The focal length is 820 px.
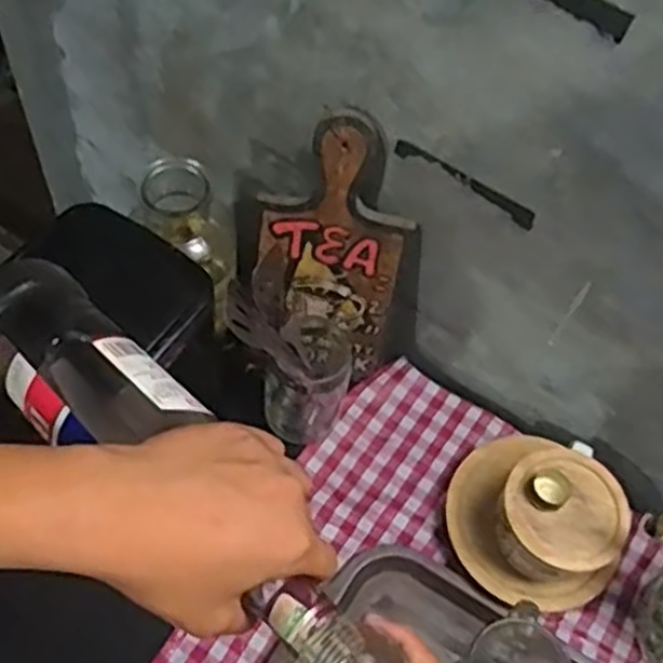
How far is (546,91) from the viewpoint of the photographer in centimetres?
53.8

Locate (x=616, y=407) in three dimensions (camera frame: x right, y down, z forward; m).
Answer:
(0.254, 0.068, 0.734)

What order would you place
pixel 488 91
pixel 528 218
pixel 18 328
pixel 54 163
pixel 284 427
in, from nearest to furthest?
pixel 18 328, pixel 488 91, pixel 528 218, pixel 284 427, pixel 54 163

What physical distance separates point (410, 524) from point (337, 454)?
3.85 inches

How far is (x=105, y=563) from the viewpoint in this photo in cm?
34.6

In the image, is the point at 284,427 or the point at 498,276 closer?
the point at 498,276

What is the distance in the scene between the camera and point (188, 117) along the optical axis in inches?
32.46

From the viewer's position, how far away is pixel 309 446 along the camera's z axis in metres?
0.799

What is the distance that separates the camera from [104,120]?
93.9 cm

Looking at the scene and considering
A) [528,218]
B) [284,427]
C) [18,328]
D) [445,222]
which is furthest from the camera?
[284,427]

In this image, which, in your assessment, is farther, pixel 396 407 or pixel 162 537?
pixel 396 407

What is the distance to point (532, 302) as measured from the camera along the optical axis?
2.298ft

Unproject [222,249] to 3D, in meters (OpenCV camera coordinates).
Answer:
(-0.104, -0.078, 0.781)

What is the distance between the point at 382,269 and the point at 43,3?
17.91 inches

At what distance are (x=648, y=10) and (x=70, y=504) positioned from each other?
39.9 centimetres

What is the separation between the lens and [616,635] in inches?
28.85

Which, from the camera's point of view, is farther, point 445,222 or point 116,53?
point 116,53

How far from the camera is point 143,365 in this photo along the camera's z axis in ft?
1.473

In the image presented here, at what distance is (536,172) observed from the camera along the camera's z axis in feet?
1.941

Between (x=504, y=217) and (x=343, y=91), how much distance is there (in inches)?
6.47

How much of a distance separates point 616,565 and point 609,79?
1.463 ft

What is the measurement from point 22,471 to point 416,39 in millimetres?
399

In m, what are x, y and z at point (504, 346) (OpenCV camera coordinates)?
(0.162, 0.013, 0.765)
